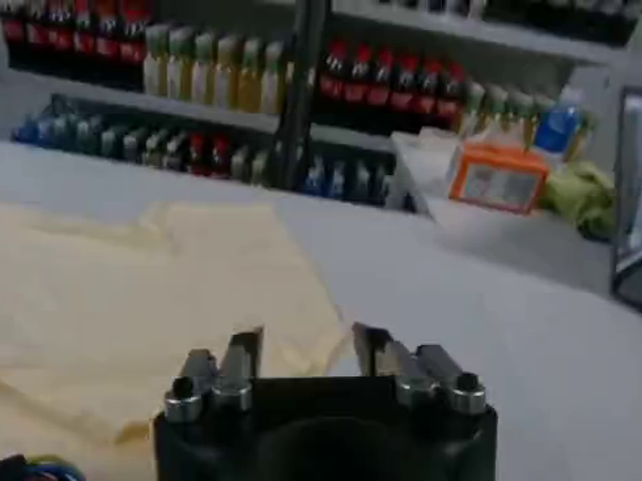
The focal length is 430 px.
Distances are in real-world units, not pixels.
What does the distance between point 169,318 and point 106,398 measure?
0.308 feet

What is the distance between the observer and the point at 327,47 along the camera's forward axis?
123.8 cm

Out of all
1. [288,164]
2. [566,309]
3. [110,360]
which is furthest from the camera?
[288,164]

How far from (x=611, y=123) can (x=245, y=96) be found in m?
1.137

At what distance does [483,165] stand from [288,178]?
72.6 cm

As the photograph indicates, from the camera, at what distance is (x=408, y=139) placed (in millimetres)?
1155

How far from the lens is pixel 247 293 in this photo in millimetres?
424

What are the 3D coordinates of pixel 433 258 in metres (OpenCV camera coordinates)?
(0.145, 0.023, 0.569)

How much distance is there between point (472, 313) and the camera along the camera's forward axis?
47.3cm

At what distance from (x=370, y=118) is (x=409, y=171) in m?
0.532

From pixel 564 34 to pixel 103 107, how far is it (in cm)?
152.6

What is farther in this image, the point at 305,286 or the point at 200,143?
the point at 200,143

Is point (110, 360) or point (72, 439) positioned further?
point (110, 360)

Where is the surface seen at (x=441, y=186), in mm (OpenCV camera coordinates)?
(230, -104, 847)

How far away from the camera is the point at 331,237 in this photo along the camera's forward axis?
566 mm

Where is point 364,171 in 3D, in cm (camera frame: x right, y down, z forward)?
(14.3, -23.2, 148.0)

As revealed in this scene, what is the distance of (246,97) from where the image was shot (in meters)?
1.342

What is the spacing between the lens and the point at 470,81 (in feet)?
4.501

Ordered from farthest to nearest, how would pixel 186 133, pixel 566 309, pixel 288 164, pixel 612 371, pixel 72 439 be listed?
pixel 186 133 → pixel 288 164 → pixel 566 309 → pixel 612 371 → pixel 72 439

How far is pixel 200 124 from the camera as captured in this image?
1.542m

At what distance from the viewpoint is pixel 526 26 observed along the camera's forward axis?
4.256 ft

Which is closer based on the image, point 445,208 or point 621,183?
point 621,183

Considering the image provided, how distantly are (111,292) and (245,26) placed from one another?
1.386 meters
